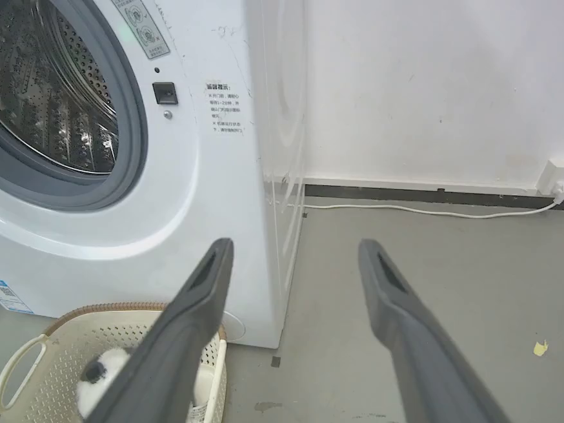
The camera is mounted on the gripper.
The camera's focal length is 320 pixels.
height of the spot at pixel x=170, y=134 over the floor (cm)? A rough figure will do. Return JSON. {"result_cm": 43}
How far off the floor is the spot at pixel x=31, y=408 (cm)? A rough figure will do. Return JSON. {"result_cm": 10}
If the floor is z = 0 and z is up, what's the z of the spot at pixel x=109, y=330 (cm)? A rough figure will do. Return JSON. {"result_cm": 10}
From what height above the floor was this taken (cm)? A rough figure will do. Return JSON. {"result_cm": 58}
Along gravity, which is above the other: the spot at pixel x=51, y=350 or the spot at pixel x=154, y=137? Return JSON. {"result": "spot at pixel x=154, y=137"}
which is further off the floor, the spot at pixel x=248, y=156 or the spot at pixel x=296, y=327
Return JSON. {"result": "spot at pixel x=248, y=156"}
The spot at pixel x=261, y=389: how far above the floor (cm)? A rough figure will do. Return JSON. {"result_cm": 0}
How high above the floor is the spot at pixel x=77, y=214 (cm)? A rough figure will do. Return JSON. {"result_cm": 30}
